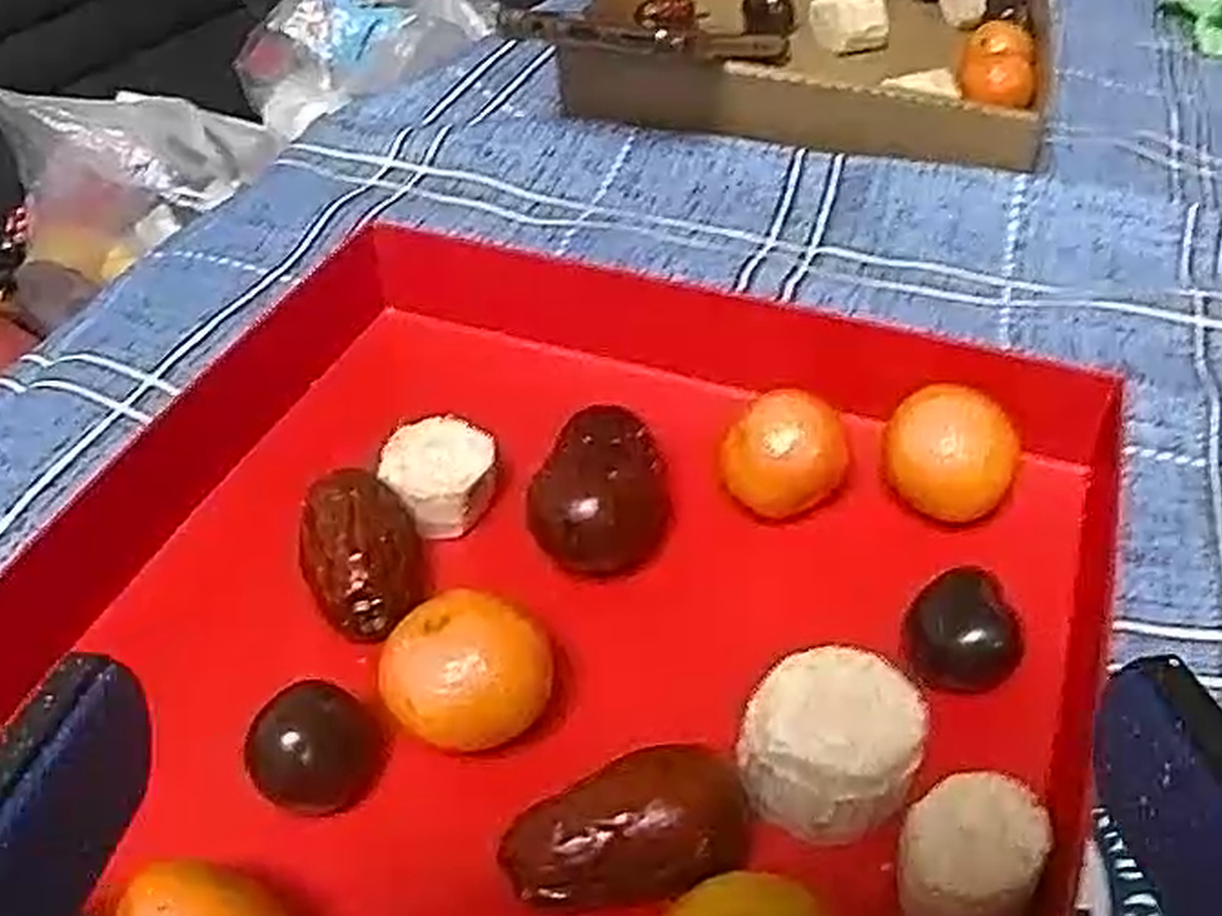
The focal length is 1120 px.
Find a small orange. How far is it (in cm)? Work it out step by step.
Position in the image: (468, 672)
Endpoints: (408, 614), (526, 731)
Apparent span = √((526 - 408)² + (731 - 614)²) = 166 px
True span ≈ 3.4 cm
Distance = focal length × true span / apparent span = 1120 × 3.4 / 166 = 22.9 cm
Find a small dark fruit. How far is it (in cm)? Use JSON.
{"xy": [966, 632], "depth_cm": 23.2}
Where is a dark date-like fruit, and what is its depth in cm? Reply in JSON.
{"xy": [661, 822], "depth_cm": 18.8}
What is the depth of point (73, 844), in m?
0.084
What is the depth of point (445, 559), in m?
0.277
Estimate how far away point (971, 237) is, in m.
0.400
